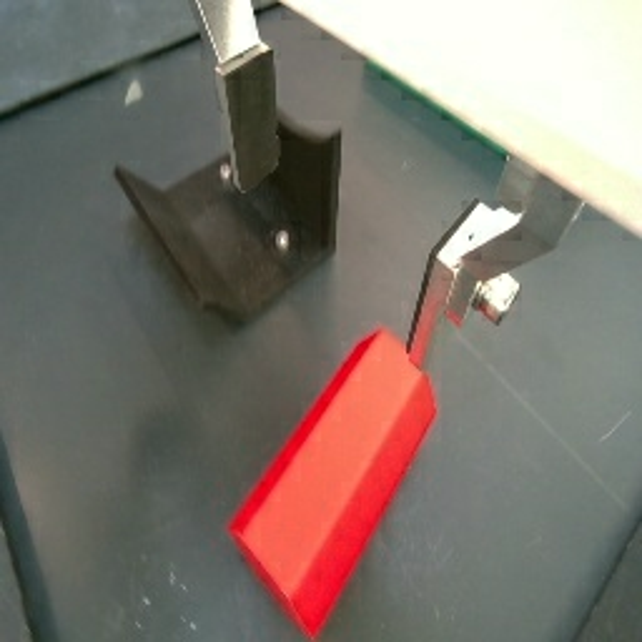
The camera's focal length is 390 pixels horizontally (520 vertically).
Input: Along the optical axis, what's the offset from pixel 262,618 to pixel 267,274, in cm?
Output: Approximately 8.8 centimetres.
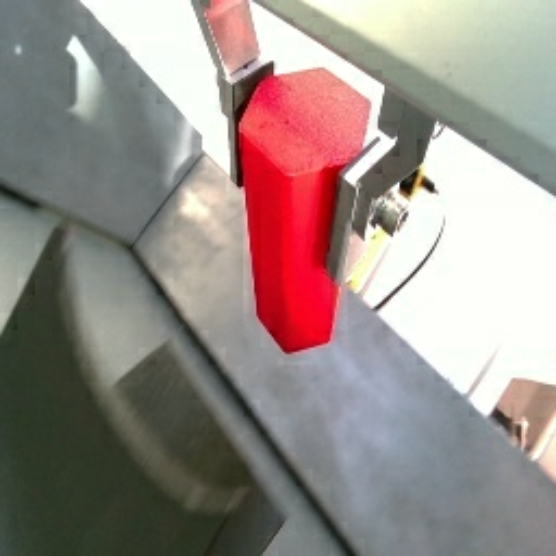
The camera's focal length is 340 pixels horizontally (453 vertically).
Input: Along the optical axis, what's the offset from pixel 257,450 to pixel 517,220, in cm?
Output: Approximately 16.4 centimetres.
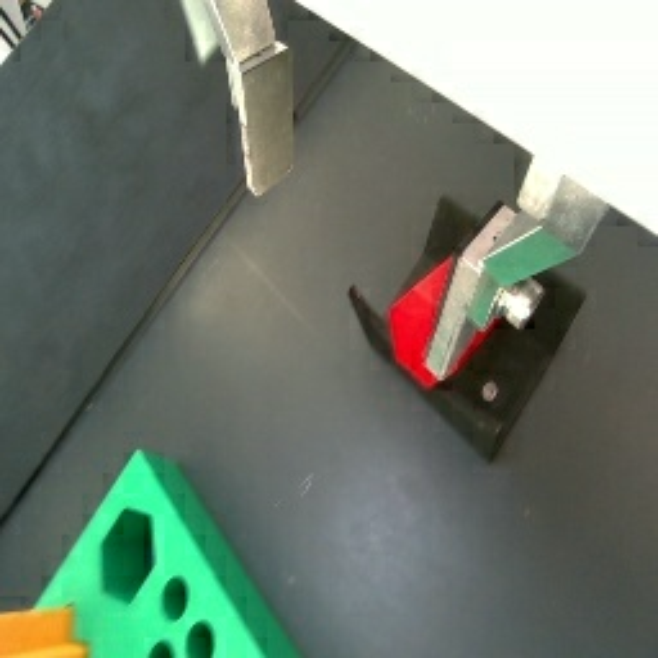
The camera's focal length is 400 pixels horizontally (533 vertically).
Input: Along the optical axis, what's the offset from pixel 415,515 to pixel 142,55, in cm?
Output: Approximately 9.9 centimetres.
